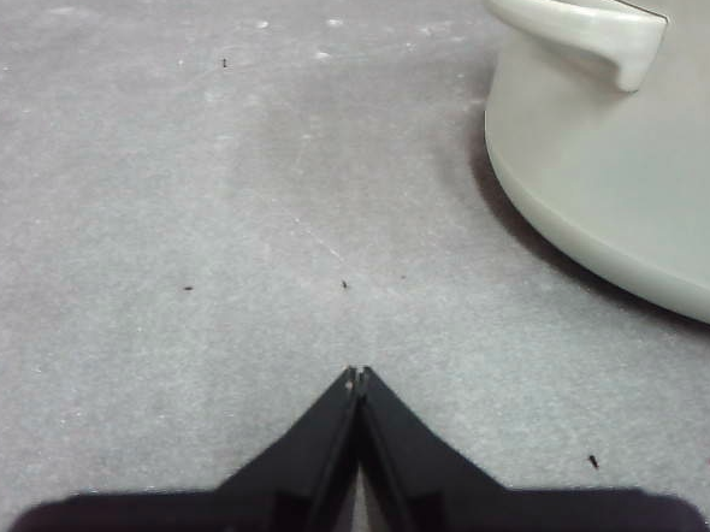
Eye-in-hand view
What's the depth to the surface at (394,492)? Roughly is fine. Looks like 3 in.
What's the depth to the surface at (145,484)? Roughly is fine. Looks like 7 in.
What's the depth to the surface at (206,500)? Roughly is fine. Looks like 2 in.
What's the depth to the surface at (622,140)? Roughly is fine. Looks like 8 in.
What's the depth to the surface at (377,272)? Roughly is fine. Looks like 10 in.
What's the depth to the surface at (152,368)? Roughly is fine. Looks like 9 in.
